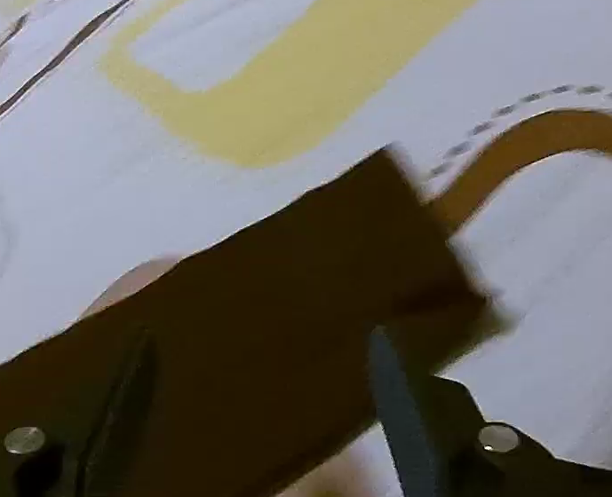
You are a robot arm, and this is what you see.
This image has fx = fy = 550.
How far would I have to move to get from the white sheet near (576, 50) to the brown cloth near (265, 300) in a straight line in centimetres?

16.3

How far would I have to move to get from pixel (392, 297) to pixel (454, 462) in a straight line in centimetres?

10.1

How far would I have to move to get from pixel (571, 291) to pixel (72, 130) in a straight line in centimetres?

30.3

How far would I have to move to get from pixel (131, 164) to pixel (37, 64) in a straight line in centimetres?

24.0

